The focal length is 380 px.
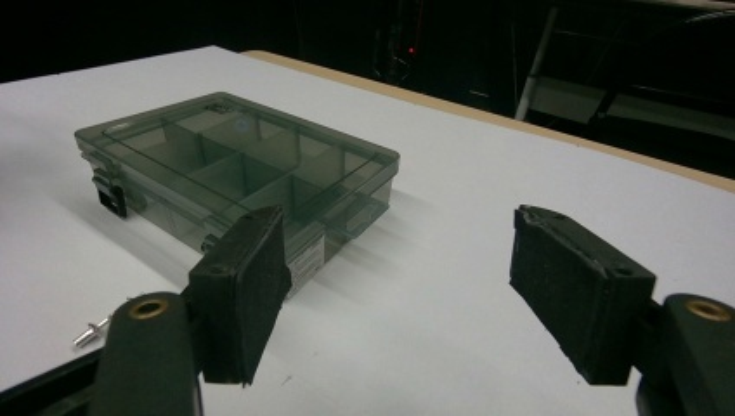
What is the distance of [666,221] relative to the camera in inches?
12.49

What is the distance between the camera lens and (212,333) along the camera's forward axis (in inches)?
2.66

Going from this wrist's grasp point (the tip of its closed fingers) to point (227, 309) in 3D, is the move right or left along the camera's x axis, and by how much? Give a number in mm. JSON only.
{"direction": "left", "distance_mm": 33}

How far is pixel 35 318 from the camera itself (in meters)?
0.202

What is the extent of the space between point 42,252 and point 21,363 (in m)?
0.086

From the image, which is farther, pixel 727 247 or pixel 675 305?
pixel 727 247

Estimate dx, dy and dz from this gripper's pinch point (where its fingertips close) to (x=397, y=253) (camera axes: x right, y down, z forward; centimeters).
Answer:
(1.3, 2.6, 15.0)

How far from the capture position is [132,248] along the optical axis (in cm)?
24.9

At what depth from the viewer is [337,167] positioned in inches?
12.04

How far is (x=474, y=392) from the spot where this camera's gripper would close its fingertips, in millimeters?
121

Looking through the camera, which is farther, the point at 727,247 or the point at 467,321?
the point at 727,247

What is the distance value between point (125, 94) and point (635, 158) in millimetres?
630

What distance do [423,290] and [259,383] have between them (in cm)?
10.9

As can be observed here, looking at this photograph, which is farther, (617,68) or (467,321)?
(617,68)

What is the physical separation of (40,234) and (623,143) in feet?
3.815

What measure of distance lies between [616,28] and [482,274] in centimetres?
169.4

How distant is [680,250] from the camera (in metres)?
0.287

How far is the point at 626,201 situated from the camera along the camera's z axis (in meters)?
0.337

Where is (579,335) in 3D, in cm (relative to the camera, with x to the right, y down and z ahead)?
(4.2, 2.5, 7.3)

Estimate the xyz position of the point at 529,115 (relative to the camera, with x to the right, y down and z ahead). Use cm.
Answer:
(73.8, -41.7, 170.2)

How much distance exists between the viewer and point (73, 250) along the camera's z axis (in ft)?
0.798

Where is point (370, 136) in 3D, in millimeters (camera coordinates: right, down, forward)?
(4, -77, 409)

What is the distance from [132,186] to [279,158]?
111 millimetres

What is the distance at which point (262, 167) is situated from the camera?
0.270 metres

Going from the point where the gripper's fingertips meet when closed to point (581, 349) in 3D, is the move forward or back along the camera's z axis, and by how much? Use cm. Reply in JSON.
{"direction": "back", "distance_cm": 4.0}

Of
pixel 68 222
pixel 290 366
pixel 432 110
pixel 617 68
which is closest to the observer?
pixel 290 366

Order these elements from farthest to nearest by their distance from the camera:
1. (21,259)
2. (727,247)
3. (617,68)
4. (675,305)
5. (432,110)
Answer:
1. (617,68)
2. (432,110)
3. (727,247)
4. (21,259)
5. (675,305)
